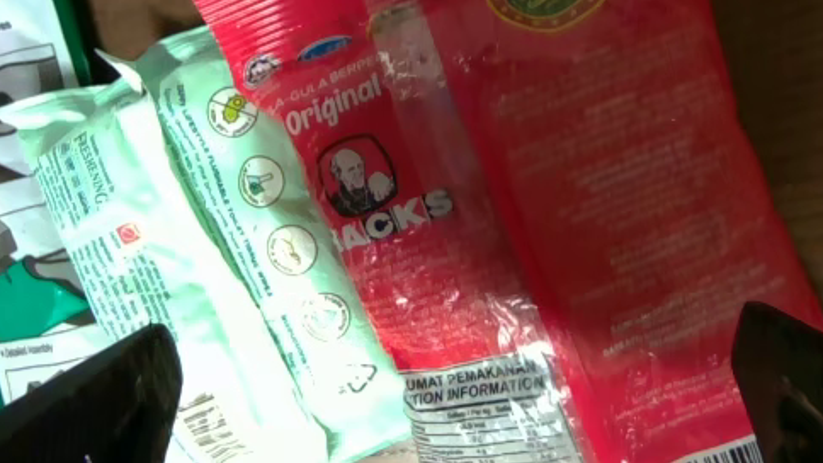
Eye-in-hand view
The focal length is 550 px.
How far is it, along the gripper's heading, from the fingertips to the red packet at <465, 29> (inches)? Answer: 1.9 in
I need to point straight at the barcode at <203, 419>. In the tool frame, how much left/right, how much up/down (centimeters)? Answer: left: 6.4 cm, then down: 5.3 cm
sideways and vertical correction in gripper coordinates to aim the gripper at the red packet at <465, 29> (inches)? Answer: right: 0.2 in, then up: 1.9 in
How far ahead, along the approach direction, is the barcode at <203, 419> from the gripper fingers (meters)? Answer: 0.033 m
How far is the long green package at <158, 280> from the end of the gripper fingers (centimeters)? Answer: 9.0 cm
